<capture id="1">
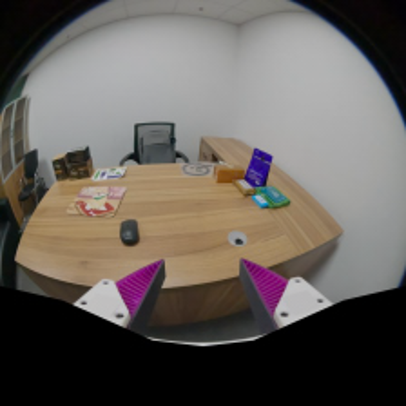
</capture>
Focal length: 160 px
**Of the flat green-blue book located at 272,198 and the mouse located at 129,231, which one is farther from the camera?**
The flat green-blue book is further away.

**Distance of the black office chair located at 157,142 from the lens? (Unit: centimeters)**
It's about 137.3 centimetres away.

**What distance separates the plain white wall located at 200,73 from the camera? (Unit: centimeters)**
It's about 144.1 centimetres away.

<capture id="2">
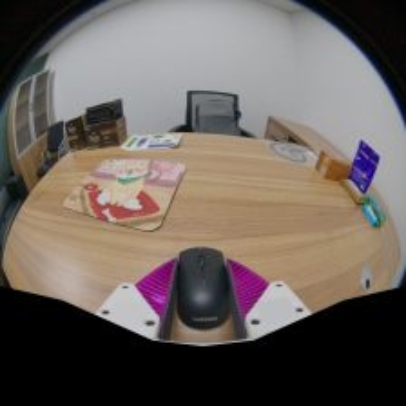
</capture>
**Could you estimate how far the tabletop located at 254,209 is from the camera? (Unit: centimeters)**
Depth: 28.4 centimetres.

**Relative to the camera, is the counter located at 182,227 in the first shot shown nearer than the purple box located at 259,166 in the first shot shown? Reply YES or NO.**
YES

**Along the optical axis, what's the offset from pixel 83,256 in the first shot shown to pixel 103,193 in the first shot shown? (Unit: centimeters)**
My estimate is 26.0 centimetres.

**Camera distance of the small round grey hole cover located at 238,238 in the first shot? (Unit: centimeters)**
Maybe 51.5 centimetres.

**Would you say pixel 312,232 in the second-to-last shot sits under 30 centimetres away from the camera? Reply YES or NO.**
NO

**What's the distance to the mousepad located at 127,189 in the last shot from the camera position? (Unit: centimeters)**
The depth is 30.1 centimetres.

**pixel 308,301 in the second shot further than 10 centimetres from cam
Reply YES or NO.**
YES

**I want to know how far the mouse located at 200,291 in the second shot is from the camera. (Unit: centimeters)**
Depth: 13.4 centimetres.

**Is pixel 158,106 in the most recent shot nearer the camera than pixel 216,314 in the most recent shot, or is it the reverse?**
Closer: pixel 216,314 in the most recent shot

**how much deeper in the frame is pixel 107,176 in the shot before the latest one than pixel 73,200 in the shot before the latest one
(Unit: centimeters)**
19.5 centimetres behind.

